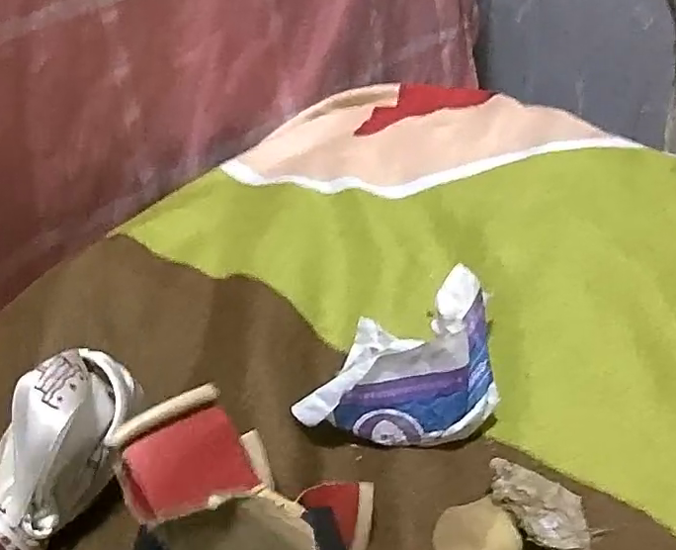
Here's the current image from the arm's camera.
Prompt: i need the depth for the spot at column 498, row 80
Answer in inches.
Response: That's 24.8 in.

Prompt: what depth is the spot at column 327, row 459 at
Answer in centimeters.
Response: About 14.3 cm.

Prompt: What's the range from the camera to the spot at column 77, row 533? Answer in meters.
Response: Approximately 0.127 m.

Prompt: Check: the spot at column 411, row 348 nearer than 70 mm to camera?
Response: Nope.

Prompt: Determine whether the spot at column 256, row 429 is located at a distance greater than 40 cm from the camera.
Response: Nope.

